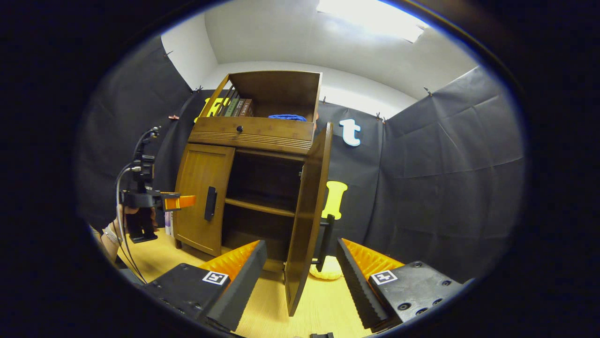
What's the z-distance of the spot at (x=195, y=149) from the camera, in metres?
approx. 0.503m

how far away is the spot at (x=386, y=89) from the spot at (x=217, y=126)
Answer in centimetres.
approx. 238.9cm

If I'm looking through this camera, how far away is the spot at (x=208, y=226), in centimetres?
approx. 46.1cm

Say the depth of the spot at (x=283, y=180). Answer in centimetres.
approx. 87.1cm

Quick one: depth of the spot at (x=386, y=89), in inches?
approx. 67.6in

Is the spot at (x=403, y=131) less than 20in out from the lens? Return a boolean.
false

